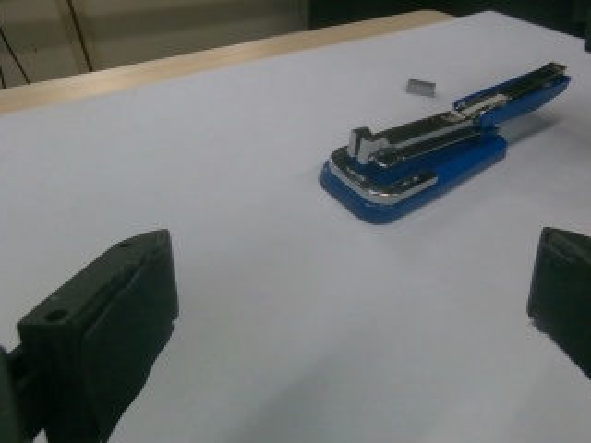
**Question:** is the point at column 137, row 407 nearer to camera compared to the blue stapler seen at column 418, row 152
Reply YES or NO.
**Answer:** YES

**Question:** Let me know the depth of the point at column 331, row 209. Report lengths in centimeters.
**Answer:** 22.5 cm

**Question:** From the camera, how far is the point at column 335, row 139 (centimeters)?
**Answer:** 28.1 cm

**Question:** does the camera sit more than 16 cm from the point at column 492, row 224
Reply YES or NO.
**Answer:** YES

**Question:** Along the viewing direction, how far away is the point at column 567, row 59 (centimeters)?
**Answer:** 42.0 cm

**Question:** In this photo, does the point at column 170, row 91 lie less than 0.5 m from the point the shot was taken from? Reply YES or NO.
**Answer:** YES

